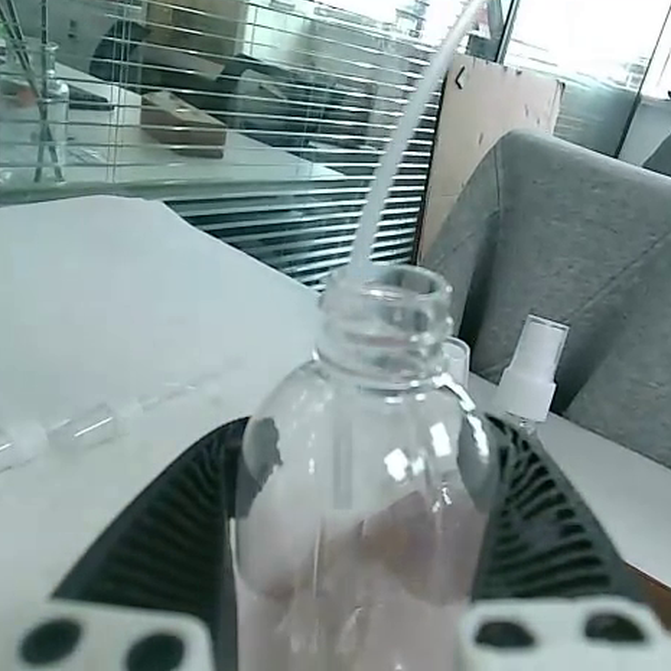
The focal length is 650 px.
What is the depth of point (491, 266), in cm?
54.8
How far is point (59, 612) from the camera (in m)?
0.073
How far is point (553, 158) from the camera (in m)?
0.480
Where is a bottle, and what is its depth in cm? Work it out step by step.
Pixel: (368, 482)
Endpoints: (240, 467), (498, 467)
Span in pixels = 498 − 240 = 258 px
True span ≈ 4.4 cm
Distance from the camera = focal length × true span ÷ span in pixels = 650 × 4.4 ÷ 258 = 11.1 cm
